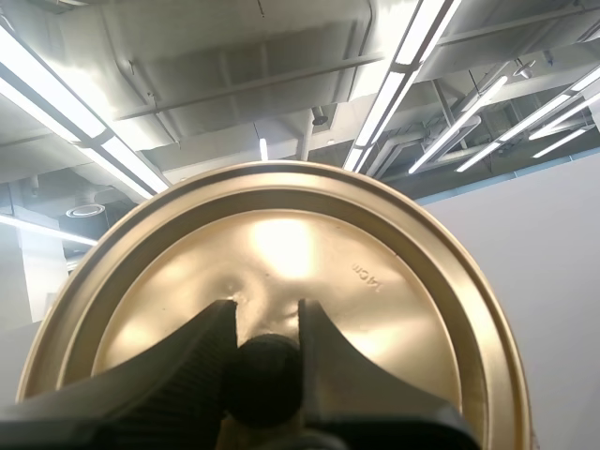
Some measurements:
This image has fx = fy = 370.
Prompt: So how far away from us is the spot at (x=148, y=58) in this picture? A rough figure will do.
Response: I'd say 1.8 meters.

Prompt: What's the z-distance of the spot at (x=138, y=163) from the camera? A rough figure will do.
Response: Looks like 2.5 meters.

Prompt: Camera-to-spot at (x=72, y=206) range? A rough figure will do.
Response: The camera is 3.6 meters from the spot at (x=72, y=206).

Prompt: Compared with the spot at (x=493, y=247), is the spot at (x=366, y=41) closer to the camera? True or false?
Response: False

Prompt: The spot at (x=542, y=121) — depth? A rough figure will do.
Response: I'd estimate 5.1 meters.

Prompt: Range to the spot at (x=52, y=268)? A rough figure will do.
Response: Roughly 4.3 meters from the viewpoint.

